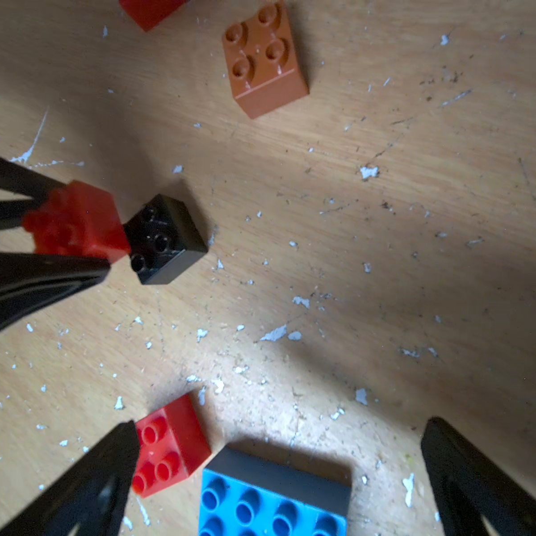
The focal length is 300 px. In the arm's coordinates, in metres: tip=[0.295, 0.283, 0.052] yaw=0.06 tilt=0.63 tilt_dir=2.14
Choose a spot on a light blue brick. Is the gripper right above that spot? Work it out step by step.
Light blue brick: pixel (262, 497)
Going straight down, the gripper lands at: (307, 392)
Error right in the image ≈ -0.014 m
Error up in the image ≈ -0.037 m
Image right, in the arm's axes = (cos(yaw), sin(yaw)) = (cos(0.06), sin(0.06)) = (0.998, 0.060)
Image up, in the arm's axes = (-sin(yaw), cos(yaw)) = (-0.060, 0.998)
Move = error right × image right + error up × image up = -0.014 × (0.998, 0.060) + (-0.037) × (-0.060, 0.998) = (-0.012, -0.038) m
Goal = tip + move = (0.295, 0.283) + (-0.012, -0.038) = (0.283, 0.245) m
Length of the move = √((-0.012)² + (-0.038)²) = 0.040 m
Lined up (within 0.02 m)? 0.040 ≥ 0.02, so no
